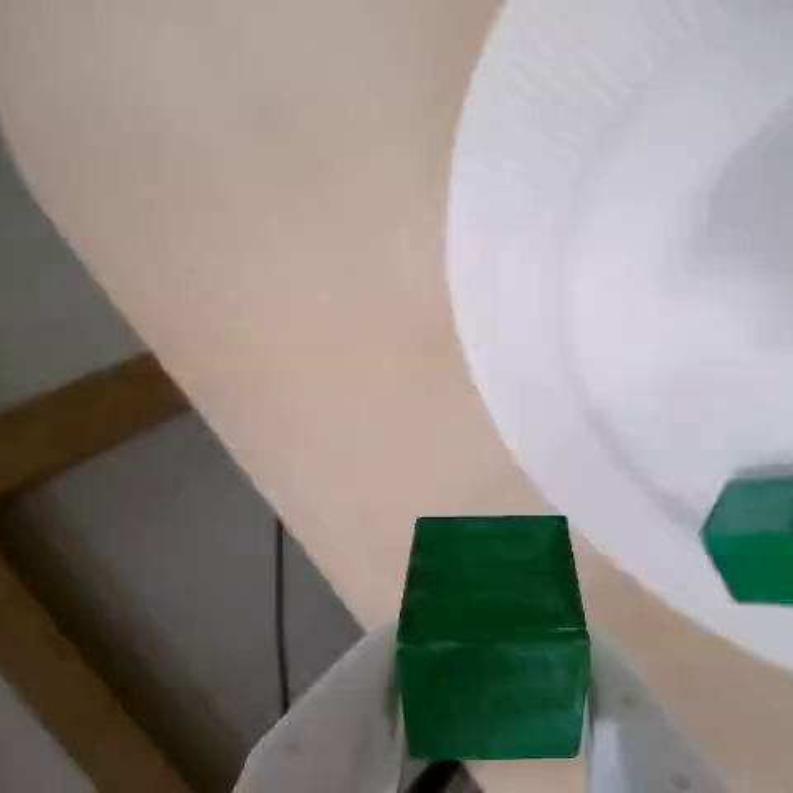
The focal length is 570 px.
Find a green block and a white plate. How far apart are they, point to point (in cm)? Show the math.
Green block: pixel (772, 537), depth ≈ 13.9 cm
White plate: pixel (721, 213), depth ≈ 12.2 cm
Gap across the image ≈ 7.5 cm
Depth gap = 13.9 - 12.2 = 1.7 cm
Distance = √(gap across the image² + depth gap²) = √(7.5² + 1.7²) = 7.7 cm
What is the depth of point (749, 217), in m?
0.118
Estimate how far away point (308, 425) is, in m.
0.311
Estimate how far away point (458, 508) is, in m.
0.263
